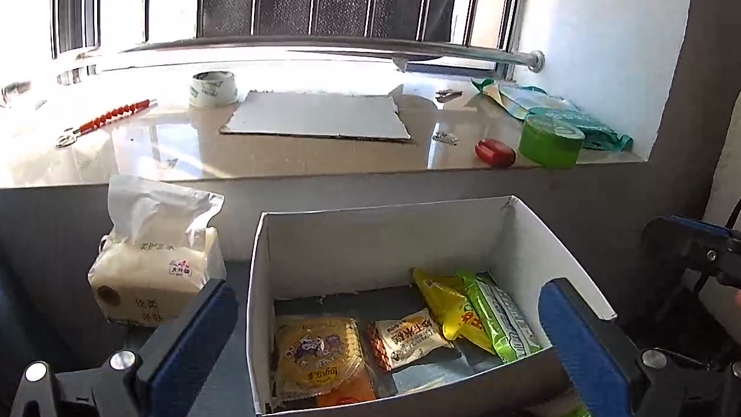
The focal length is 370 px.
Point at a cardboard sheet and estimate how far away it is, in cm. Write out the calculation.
Pixel: (329, 115)
Opposite edges: (235, 111), (399, 118)
Apparent span = √((399 − 235)² + (118 − 111)²) = 164 px
Real span ≈ 27.0 cm
Depth = focal length × real span ÷ apparent span = 370 × 27.0 ÷ 164 = 60.9 cm
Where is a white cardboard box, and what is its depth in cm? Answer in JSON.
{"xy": [316, 252], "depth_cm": 36.5}
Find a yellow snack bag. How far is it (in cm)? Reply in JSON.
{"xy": [445, 298], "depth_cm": 38.4}
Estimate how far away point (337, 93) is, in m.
0.687
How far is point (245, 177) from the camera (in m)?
0.386
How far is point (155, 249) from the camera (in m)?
0.302
